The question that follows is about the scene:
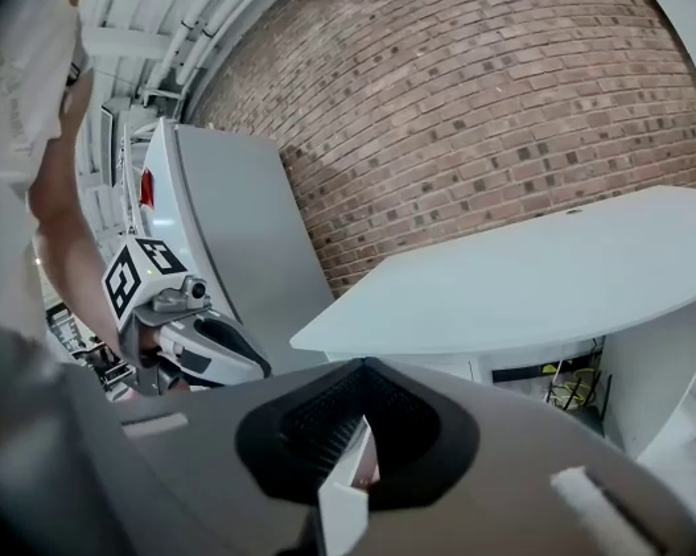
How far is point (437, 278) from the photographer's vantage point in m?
0.420

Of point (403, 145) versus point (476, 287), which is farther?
point (403, 145)

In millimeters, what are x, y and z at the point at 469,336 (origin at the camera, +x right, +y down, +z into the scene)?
(145, 73, 212)

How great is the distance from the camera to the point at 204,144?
1.804 ft

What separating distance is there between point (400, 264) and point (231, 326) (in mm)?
545

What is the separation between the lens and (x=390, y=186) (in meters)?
0.728

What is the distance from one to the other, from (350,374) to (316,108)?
41.26 inches

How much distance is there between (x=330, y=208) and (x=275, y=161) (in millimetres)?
347

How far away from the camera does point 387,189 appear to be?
0.738 m

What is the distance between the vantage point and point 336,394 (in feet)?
0.279

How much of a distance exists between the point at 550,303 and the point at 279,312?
771mm

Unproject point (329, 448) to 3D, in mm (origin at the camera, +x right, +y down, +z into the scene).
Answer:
(-11, 82, 82)

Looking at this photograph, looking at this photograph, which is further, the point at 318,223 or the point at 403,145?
the point at 318,223

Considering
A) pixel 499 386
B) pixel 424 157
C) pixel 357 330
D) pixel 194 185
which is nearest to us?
pixel 357 330

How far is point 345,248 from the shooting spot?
0.951 metres

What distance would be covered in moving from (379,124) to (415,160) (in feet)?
0.677

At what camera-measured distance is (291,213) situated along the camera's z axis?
0.883 metres

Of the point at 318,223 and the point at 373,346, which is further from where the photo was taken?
the point at 318,223

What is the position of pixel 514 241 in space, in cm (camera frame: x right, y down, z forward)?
(42.9, -9.1, 41.0)

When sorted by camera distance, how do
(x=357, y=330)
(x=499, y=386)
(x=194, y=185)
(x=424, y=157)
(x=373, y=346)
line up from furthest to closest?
(x=499, y=386) > (x=424, y=157) > (x=194, y=185) > (x=357, y=330) > (x=373, y=346)

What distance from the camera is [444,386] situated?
7.5cm

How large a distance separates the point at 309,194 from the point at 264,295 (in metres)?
0.533

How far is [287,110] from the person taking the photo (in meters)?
0.808
